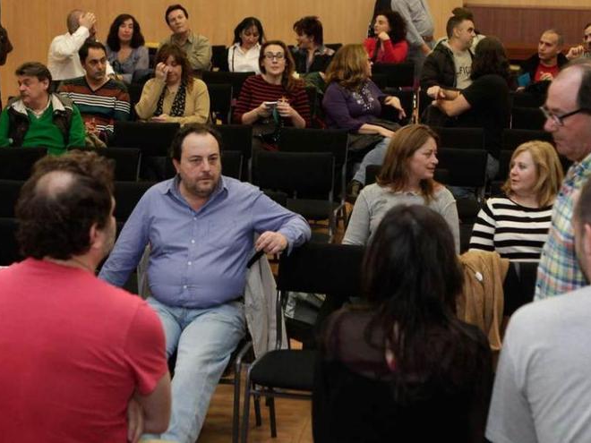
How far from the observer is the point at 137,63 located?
1019 centimetres

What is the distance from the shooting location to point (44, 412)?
231 cm

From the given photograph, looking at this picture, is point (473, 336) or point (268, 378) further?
point (268, 378)

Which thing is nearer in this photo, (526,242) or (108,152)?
(526,242)

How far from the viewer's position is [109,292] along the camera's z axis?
2.32 meters

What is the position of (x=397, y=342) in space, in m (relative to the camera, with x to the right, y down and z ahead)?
(0.22, 0.26, 2.34)

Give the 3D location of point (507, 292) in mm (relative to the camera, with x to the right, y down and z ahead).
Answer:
(807, 269, 4155)

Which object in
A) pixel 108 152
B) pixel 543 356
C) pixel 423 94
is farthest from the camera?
pixel 423 94

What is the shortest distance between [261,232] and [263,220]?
54 mm

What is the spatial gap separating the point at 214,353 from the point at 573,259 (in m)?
1.77

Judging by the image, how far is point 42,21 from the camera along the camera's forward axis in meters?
13.7

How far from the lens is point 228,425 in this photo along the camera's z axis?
15.4 ft

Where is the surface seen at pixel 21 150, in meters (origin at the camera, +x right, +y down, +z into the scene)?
(-1.69, -0.44, 6.76)

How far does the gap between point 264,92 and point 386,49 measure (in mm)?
3211

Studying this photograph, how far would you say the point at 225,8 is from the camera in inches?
547

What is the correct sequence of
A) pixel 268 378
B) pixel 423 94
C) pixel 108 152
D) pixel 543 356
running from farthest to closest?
pixel 423 94 → pixel 108 152 → pixel 268 378 → pixel 543 356

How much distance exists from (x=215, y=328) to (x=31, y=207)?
1.94m

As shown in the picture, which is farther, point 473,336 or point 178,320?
point 178,320

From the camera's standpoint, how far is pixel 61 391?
2300 millimetres

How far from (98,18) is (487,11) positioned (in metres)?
4.93

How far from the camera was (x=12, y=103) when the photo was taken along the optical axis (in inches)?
289

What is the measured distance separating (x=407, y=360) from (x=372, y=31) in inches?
404

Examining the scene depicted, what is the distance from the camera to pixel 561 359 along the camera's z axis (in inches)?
82.8
